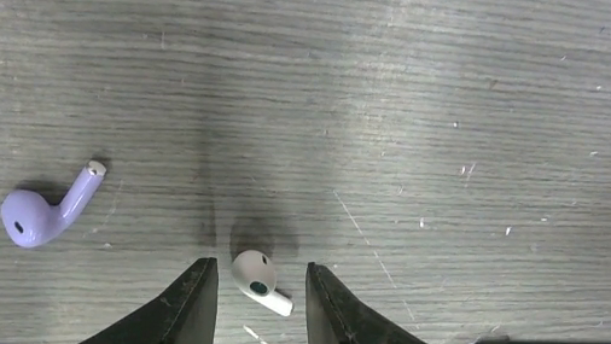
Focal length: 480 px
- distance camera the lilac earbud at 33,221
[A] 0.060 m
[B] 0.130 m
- B
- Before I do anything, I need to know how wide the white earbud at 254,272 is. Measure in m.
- 0.011 m.
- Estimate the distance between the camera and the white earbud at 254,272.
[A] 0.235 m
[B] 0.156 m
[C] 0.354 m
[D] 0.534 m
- B
